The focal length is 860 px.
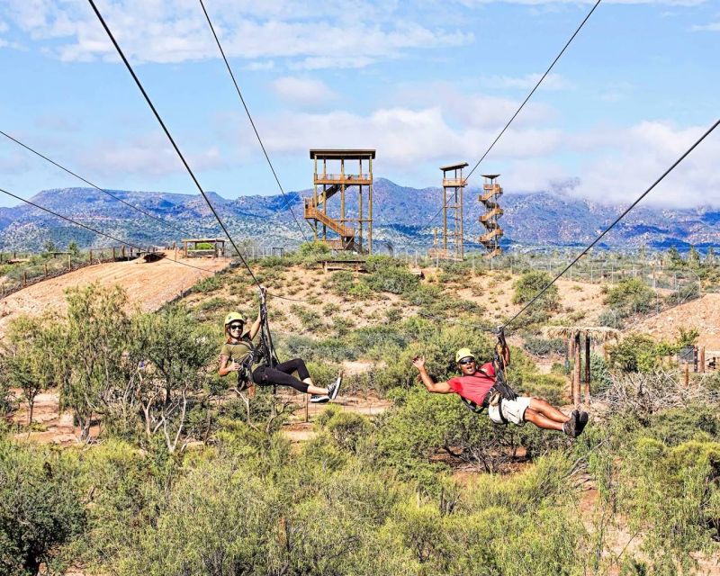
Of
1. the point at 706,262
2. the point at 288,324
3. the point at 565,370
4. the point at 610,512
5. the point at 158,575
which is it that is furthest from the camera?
the point at 706,262

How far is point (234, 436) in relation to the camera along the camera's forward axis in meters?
30.7

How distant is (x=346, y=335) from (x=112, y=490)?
115 feet

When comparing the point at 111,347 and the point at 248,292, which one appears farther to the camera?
the point at 248,292

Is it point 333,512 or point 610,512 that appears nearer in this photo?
point 333,512

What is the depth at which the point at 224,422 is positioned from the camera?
3381cm

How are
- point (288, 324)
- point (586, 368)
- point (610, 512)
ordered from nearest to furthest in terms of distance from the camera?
point (610, 512)
point (586, 368)
point (288, 324)

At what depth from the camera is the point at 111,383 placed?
34812mm

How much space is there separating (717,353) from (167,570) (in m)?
37.6

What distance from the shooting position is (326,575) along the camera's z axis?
61.4ft

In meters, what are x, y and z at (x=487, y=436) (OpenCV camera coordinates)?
(4.89, 5.69, 33.22)

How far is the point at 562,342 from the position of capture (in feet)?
188

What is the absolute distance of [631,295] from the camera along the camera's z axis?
58.1 m

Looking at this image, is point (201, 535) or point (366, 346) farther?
point (366, 346)

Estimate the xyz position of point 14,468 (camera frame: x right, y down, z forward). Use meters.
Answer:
(-9.38, 4.90, 23.48)

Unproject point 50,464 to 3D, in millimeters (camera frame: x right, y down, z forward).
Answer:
(-9168, 5245, 25641)

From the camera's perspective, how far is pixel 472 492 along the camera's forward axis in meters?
25.1

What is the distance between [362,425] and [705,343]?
84.9 feet

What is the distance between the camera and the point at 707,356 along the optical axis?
154 feet

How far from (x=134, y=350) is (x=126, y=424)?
11.6ft

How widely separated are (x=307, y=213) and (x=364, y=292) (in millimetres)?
7797

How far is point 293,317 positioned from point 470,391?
4597cm

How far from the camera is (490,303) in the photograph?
6212 centimetres
